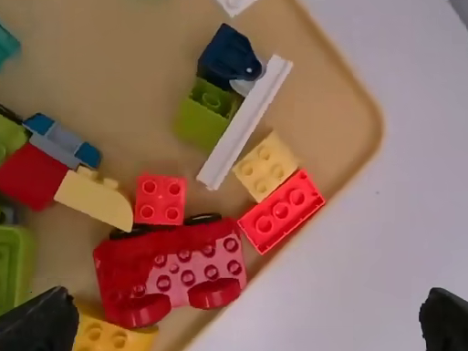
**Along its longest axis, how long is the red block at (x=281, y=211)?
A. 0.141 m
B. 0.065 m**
B

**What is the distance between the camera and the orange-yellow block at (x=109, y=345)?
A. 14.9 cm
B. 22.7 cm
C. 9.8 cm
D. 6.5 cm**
B

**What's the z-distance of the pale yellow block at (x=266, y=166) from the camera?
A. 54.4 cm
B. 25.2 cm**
B

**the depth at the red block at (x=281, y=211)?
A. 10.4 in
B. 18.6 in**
A

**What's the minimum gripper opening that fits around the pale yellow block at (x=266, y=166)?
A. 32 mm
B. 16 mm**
A

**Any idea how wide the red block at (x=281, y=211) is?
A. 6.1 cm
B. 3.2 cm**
B

